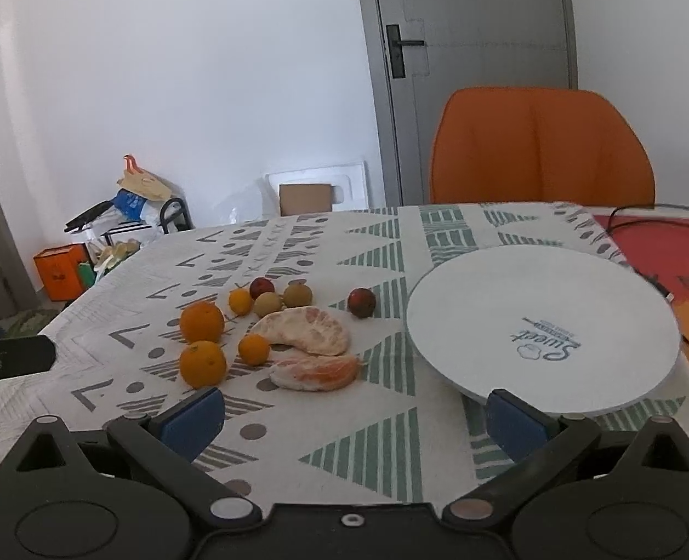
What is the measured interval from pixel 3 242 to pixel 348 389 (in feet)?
9.606

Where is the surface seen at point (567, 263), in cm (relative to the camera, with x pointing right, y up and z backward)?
(19.6, 1.6, -32.5)

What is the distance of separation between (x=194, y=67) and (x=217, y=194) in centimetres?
63.9

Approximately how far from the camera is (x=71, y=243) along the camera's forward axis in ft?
7.110

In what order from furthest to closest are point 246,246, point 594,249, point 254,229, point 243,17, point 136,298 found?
1. point 243,17
2. point 254,229
3. point 246,246
4. point 136,298
5. point 594,249

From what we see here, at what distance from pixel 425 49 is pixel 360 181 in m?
0.639

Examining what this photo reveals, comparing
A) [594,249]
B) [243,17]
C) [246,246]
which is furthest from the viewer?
[243,17]

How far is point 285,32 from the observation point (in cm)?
150.4

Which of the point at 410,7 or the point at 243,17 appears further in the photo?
the point at 243,17

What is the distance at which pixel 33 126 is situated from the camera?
1835 millimetres

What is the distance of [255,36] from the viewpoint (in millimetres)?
1525

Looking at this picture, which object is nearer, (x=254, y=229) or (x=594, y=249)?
(x=594, y=249)

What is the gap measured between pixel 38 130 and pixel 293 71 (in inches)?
64.99

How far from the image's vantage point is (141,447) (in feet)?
0.231

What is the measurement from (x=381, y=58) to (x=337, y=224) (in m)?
1.266

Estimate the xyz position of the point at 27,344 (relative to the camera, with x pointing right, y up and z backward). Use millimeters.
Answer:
(-158, -31, -157)

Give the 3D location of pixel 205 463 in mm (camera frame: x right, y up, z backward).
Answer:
(-89, -117, -233)

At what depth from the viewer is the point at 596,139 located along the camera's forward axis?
0.680 meters

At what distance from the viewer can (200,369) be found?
292 millimetres

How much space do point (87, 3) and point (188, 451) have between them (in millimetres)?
2430

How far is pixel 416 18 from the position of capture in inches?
54.92

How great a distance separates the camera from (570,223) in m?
0.450

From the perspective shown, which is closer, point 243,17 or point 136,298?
point 136,298
